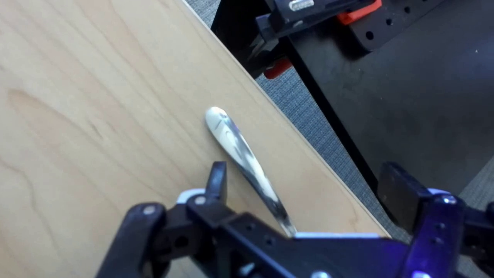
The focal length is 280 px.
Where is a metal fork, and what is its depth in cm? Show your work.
Position in the image: (247, 160)
Opposite edges: (208, 109), (289, 216)
Apparent span = √((289 - 208)² + (216 - 109)²) = 134 px
Physical span ≈ 8.0 cm
Depth = focal length × physical span / apparent span = 280 × 8.0 / 134 = 16.7 cm
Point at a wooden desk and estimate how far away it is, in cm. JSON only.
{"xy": [96, 115], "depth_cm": 14.6}
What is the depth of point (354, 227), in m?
0.187
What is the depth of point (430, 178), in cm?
24.7
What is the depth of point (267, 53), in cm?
24.0
